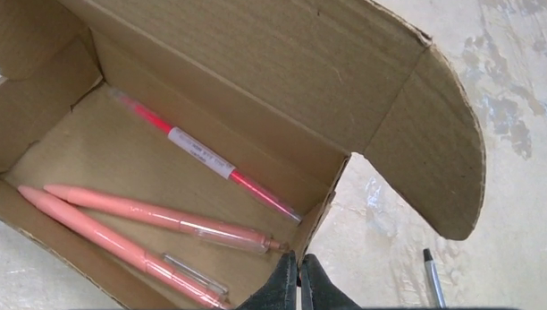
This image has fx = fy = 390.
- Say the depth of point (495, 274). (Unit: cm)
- 28.8 centimeters
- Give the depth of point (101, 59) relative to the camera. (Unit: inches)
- 9.6 inches
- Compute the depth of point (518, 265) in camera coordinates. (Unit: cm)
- 29.4 centimeters
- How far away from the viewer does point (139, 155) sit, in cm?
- 25.4 centimeters
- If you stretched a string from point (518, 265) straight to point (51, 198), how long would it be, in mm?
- 339 millimeters
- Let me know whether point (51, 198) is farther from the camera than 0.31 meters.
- nope
